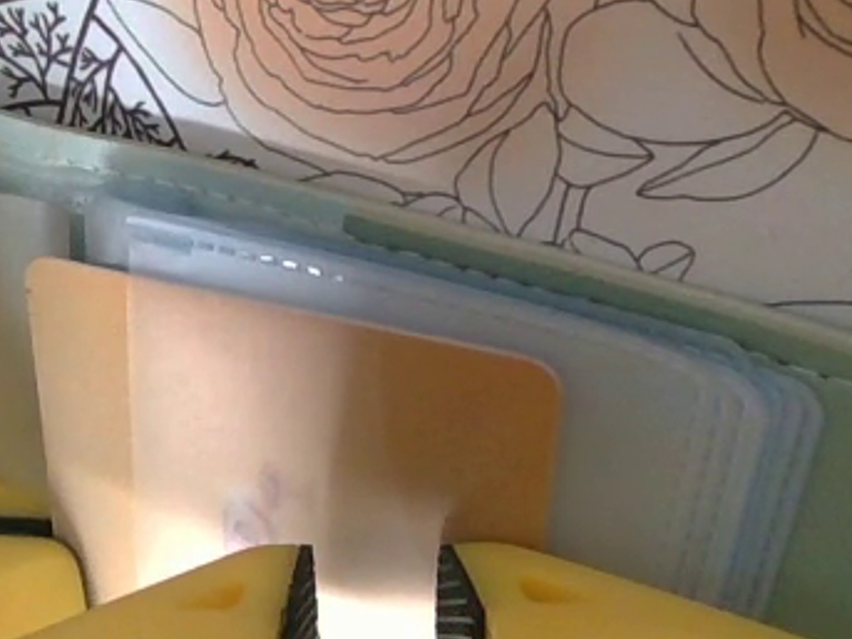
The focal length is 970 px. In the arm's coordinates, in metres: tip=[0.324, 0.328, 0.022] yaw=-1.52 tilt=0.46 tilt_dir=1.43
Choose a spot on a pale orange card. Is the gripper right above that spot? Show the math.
Pale orange card: pixel (319, 394)
Spot straight below the gripper: (391, 575)
Gap right in the picture ≈ -0.007 m
Gap up in the picture ≈ 0.019 m
Picture right, in the arm's axes = (cos(yaw), sin(yaw)) = (cos(-1.52), sin(-1.52)) = (0.051, -0.999)
Picture up, in the arm's axes = (-sin(yaw), cos(yaw)) = (0.999, 0.051)
Move = gap right * picture right + gap up * picture up = -0.007 * (0.051, -0.999) + 0.019 * (0.999, 0.051) = (0.019, 0.008) m
Goal = tip + move = (0.324, 0.328) + (0.019, 0.008) = (0.343, 0.336) m
Length of the move = sqrt(0.019^2 + 0.008^2) = 0.021 m
Lined up (within 0.02 m)? 0.021 >= 0.02, so no
